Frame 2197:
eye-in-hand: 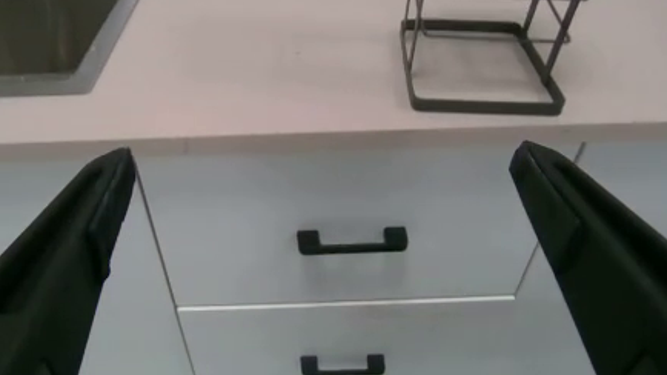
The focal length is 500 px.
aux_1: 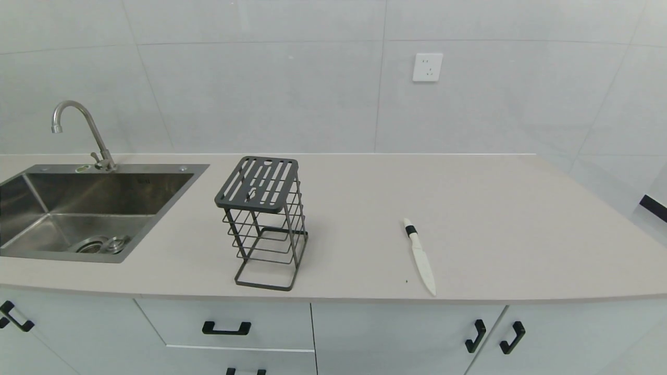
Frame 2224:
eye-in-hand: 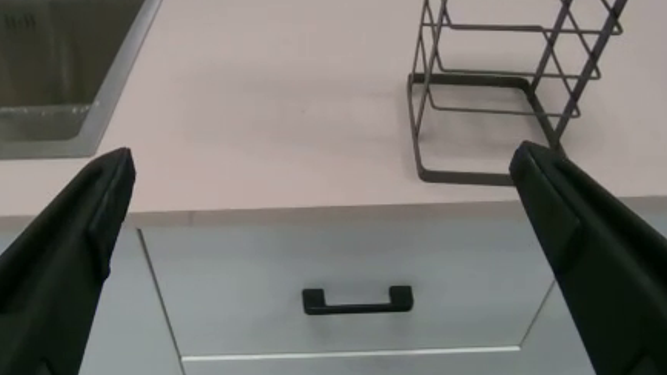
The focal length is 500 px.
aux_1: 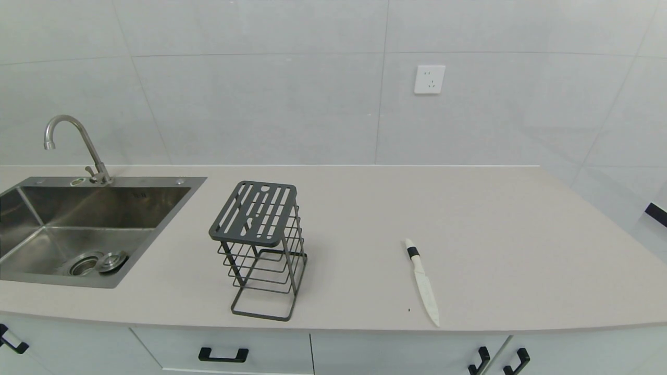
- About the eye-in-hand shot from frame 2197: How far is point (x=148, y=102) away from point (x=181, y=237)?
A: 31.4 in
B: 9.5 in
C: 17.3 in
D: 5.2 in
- D
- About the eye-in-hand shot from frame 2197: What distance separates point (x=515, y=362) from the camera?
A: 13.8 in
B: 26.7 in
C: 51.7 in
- B
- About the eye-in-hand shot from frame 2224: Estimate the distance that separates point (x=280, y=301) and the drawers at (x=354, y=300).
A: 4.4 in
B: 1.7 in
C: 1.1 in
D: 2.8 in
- D
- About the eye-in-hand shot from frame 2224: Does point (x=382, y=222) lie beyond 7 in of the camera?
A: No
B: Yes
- B
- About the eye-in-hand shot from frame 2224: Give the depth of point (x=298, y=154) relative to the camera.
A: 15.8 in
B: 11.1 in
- A
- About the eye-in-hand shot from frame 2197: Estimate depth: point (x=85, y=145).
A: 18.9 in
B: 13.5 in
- B
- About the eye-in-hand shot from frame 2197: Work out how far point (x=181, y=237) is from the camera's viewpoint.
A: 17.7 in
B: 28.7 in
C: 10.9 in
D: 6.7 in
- A
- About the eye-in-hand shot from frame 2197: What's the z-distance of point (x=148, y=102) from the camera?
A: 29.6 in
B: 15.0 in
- B
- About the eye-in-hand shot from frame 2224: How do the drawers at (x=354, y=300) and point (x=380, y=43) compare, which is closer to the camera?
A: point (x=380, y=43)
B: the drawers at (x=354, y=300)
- B
